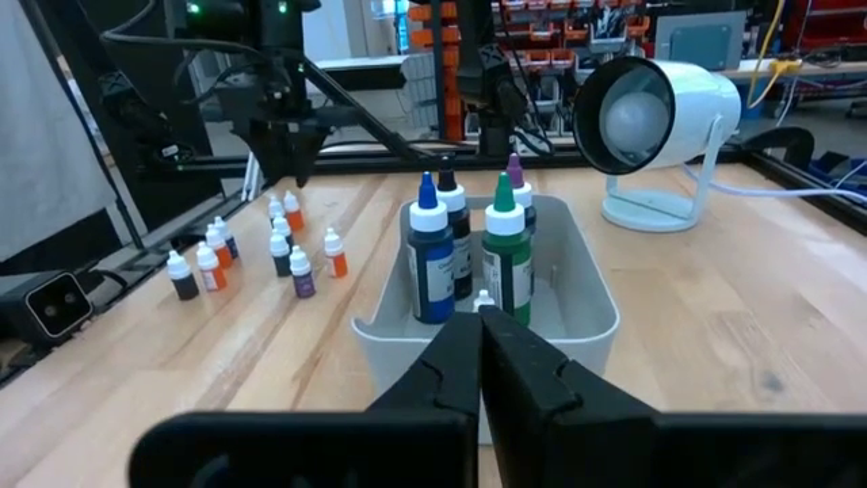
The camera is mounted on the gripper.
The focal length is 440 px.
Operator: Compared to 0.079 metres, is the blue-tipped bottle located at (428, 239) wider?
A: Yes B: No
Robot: B
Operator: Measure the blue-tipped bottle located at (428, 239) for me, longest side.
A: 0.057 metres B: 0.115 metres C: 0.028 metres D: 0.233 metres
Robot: B
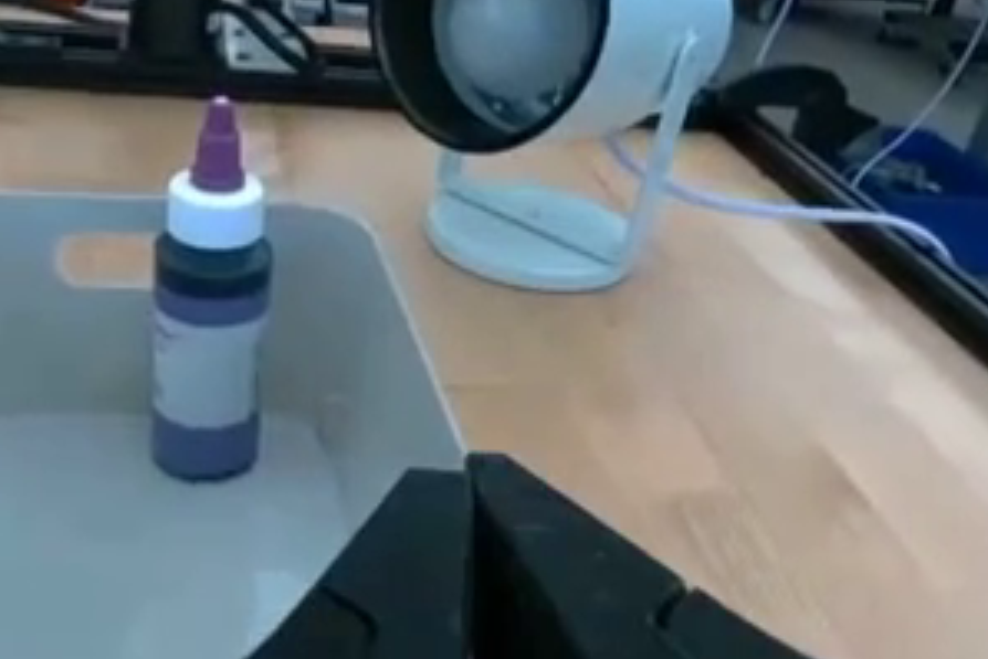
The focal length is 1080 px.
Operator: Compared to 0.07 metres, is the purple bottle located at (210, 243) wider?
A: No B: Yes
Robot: A
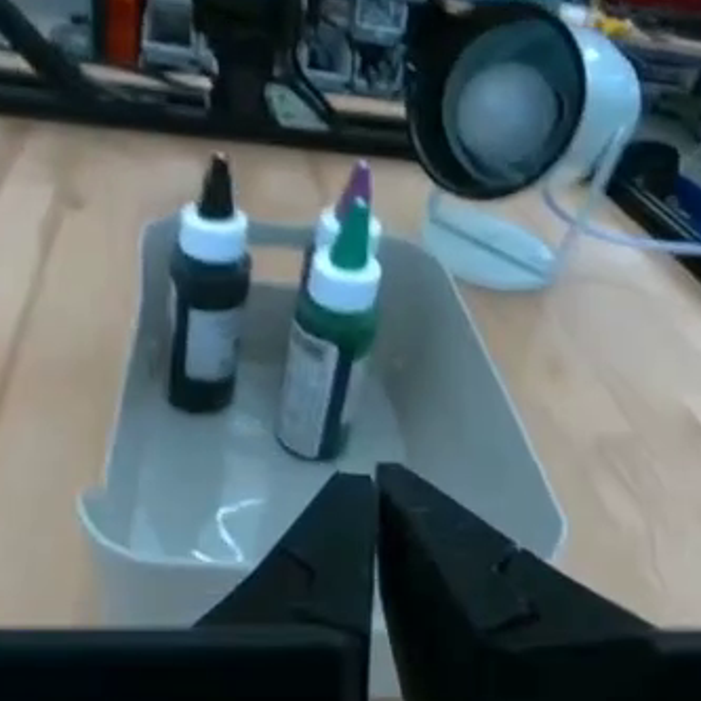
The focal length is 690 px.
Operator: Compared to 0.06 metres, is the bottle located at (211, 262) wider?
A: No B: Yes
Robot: A
